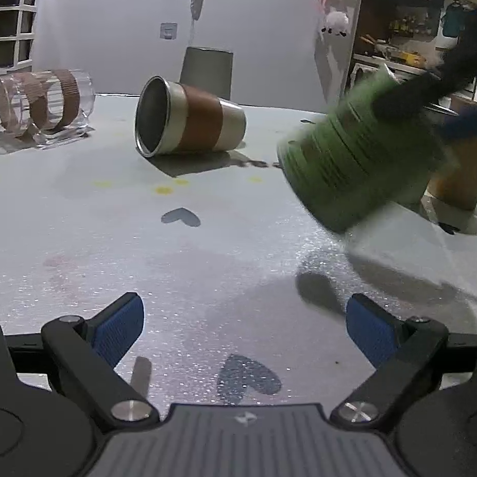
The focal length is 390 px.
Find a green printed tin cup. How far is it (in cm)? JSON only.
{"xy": [355, 162], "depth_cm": 19.4}
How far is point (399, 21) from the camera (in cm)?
320.2
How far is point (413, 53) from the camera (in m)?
3.057
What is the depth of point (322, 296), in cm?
22.1
